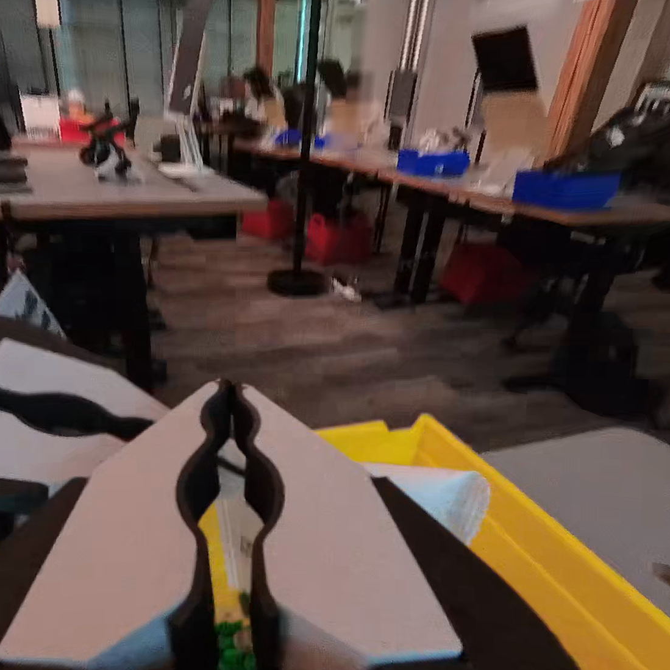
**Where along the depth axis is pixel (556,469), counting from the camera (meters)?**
0.498 metres

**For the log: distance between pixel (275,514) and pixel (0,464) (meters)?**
0.091 metres

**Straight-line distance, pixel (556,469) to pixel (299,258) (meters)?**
2.747 metres

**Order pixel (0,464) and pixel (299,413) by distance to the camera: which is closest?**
Pixel (0,464)

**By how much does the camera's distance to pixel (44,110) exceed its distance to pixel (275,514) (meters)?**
3.290 metres

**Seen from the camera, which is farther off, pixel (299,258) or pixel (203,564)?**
Pixel (299,258)

